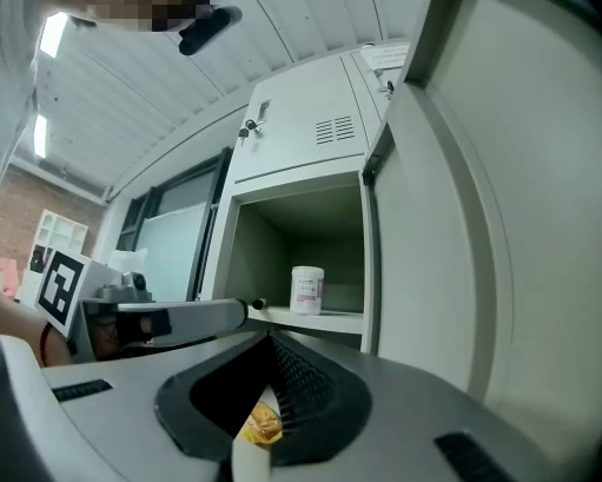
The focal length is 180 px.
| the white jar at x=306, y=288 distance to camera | 28.4 centimeters |
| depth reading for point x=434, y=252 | 10.6 centimeters |
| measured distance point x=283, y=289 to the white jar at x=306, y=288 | 33.7 centimeters |
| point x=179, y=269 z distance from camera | 146.8 centimeters |
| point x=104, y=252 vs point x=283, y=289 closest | Point x=283, y=289 |
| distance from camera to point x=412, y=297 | 13.2 centimeters |
